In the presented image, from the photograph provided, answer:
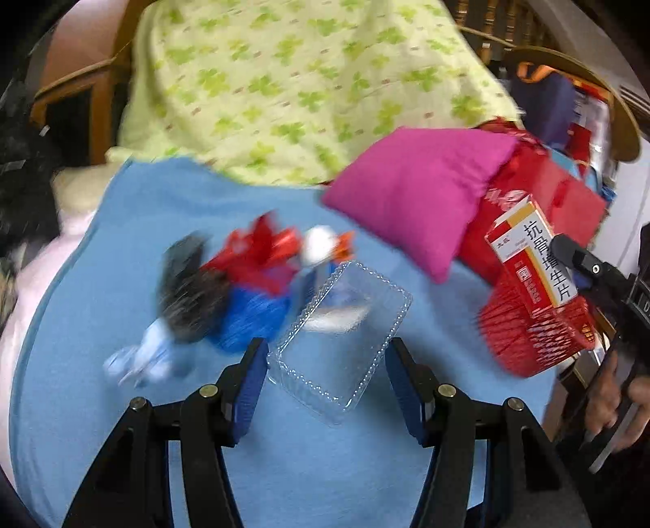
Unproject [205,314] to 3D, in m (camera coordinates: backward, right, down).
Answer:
(-0.234, -0.121, 0.036)

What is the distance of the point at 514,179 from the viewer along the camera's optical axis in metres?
0.400

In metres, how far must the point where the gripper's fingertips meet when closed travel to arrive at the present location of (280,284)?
0.129

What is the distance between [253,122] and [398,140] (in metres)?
0.551

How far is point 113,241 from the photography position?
0.336 m

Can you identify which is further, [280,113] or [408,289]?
[280,113]

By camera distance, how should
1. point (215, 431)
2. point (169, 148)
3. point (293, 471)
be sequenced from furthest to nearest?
point (169, 148) > point (293, 471) > point (215, 431)

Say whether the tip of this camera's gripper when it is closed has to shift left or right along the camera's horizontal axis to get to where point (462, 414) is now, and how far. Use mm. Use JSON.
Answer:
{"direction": "right", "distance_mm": 43}

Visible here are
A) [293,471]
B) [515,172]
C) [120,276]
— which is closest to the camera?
[293,471]

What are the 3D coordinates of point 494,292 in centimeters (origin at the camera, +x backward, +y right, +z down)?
(-34.4, 28.3, 2.2)

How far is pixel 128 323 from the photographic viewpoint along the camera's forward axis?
0.752 feet

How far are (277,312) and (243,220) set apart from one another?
11.65 inches

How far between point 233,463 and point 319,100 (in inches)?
42.31

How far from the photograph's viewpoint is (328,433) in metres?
0.196

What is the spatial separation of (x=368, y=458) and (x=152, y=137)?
108.3cm

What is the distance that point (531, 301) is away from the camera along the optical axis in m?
0.238

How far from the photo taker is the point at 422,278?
1.430 feet

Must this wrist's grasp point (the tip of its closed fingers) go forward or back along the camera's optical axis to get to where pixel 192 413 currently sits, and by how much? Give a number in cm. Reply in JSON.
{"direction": "back", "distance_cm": 6.9}

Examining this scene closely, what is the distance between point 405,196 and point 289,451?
45.0 centimetres

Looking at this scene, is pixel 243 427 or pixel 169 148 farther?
pixel 169 148

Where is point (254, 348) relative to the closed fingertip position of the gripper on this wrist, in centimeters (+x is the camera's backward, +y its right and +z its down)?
(2.4, -3.1, -0.4)

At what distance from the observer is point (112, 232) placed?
1.164 feet

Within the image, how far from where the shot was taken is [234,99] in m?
0.692

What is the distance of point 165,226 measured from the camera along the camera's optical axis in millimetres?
403

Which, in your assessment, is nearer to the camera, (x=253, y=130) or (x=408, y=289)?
(x=408, y=289)

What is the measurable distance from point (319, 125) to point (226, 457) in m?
1.015

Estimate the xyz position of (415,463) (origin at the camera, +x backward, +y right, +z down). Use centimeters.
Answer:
(-17.7, 8.7, 17.5)
